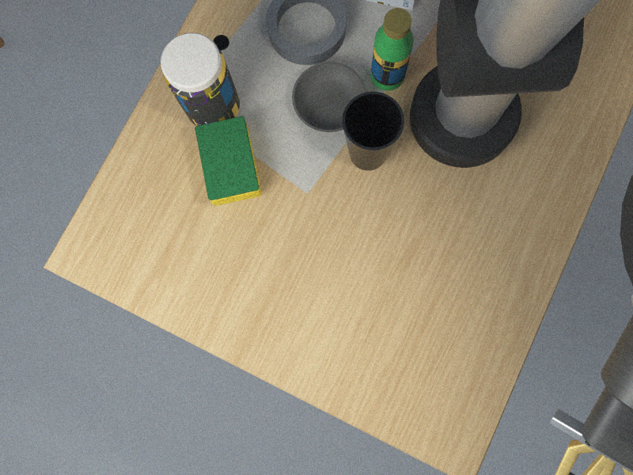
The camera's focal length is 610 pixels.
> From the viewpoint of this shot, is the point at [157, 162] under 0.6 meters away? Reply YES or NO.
NO
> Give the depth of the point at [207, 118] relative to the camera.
0.73 meters
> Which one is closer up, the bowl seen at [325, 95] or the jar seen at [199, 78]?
the jar
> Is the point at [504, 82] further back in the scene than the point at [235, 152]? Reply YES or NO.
NO
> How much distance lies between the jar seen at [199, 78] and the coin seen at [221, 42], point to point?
0.17 meters
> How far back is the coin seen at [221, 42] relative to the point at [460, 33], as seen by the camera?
0.27 meters
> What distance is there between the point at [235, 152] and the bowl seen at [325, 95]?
0.14 meters
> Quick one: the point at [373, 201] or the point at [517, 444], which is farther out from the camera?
the point at [517, 444]
